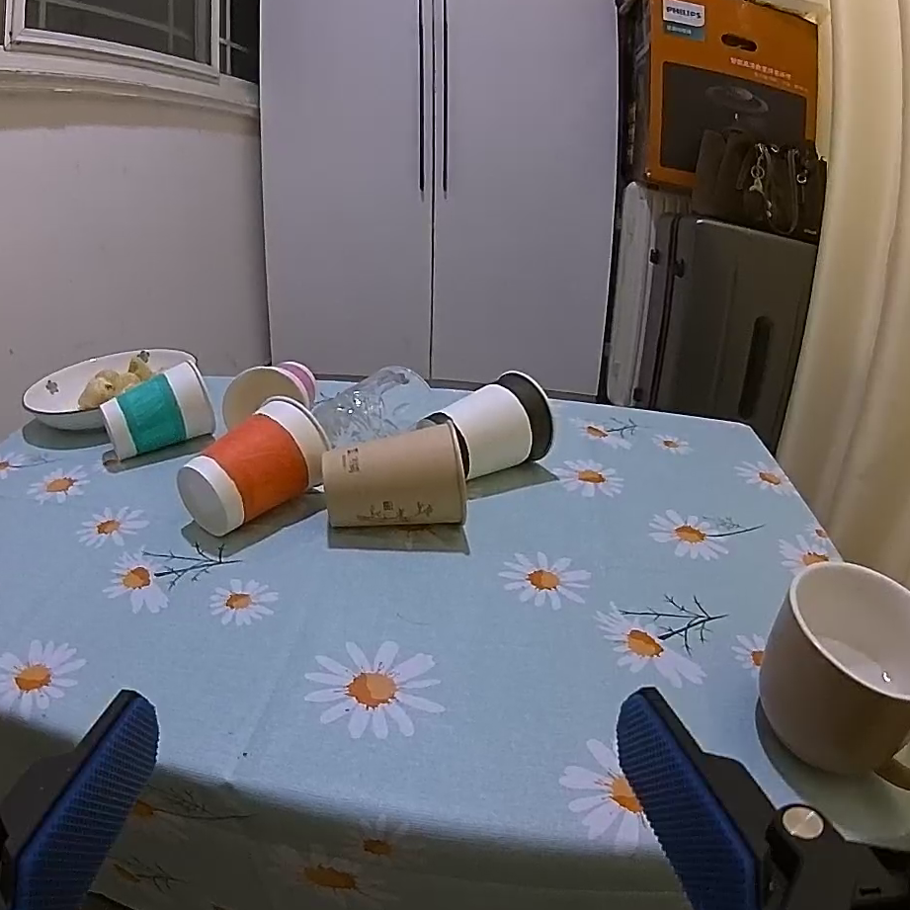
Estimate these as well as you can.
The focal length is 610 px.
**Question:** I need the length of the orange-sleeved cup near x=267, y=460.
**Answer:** 10.8 cm

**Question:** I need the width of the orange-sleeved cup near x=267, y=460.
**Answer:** 6.0 cm

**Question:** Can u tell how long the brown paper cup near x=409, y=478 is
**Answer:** 8.8 cm

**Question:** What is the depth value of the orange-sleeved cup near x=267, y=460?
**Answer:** 39.6 cm

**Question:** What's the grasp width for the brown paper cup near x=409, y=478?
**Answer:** 5.6 cm

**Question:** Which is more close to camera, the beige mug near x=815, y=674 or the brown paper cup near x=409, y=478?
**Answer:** the beige mug

